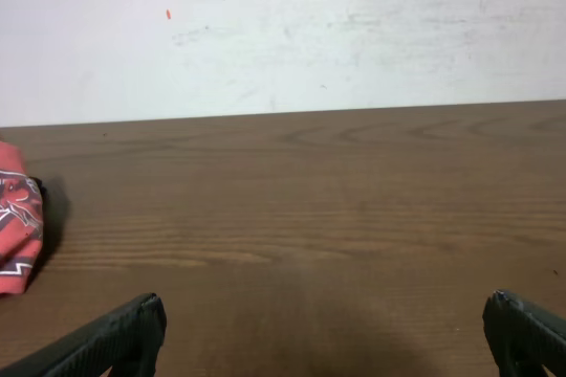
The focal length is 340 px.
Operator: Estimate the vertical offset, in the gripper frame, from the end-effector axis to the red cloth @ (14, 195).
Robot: Down by 7.6 centimetres
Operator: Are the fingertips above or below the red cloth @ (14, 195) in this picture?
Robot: Below
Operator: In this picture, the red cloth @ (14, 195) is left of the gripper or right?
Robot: Left
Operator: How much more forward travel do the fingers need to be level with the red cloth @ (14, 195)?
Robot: 21.7 centimetres
